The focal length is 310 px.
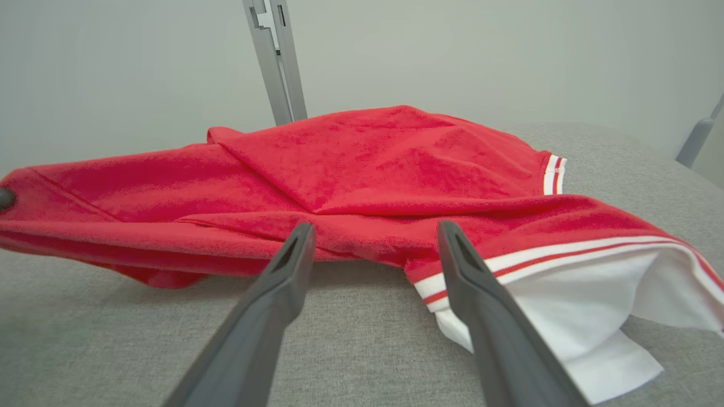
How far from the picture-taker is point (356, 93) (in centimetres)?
65.5

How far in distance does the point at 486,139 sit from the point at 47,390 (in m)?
0.36

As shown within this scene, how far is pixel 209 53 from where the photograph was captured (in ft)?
1.99

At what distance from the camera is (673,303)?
0.13 meters

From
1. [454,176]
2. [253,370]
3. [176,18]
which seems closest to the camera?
[253,370]

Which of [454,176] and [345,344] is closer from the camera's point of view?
[345,344]

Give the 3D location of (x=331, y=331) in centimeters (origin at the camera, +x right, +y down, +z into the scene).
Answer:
(-1.8, 7.6, 18.0)

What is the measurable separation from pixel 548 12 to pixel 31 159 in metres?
1.22

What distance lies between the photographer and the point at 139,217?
0.646 ft

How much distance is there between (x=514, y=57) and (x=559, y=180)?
45.8cm

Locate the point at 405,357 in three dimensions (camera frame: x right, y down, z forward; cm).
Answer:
(2.4, 8.5, 16.7)

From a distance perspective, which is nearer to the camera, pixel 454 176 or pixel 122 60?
pixel 454 176

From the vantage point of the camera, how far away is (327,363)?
0.17 metres

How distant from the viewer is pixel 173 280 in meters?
0.21

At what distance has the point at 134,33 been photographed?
0.58m

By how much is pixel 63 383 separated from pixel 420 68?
66.5 centimetres

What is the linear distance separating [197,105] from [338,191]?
58.2 cm

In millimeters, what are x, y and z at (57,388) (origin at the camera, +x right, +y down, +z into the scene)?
(-173, 105, 162)

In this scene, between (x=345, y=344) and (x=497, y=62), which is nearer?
(x=345, y=344)

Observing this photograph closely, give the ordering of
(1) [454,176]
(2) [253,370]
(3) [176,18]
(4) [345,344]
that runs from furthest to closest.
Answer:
(3) [176,18] > (1) [454,176] > (4) [345,344] > (2) [253,370]

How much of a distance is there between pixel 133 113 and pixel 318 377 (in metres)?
0.77

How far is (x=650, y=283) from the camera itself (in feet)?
0.44

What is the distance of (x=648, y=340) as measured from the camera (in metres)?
0.17
